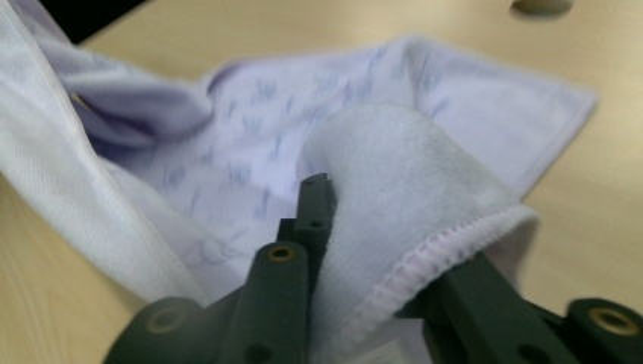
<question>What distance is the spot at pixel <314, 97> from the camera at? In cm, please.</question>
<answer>28.3cm</answer>
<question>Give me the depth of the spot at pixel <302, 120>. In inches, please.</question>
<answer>10.6in</answer>
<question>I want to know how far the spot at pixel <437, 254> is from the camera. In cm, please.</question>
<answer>6.5cm</answer>
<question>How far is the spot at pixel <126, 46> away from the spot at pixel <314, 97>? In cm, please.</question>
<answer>33.8cm</answer>
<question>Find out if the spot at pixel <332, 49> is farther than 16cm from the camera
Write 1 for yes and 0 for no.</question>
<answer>1</answer>
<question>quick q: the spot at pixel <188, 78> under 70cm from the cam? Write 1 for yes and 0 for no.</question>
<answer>1</answer>
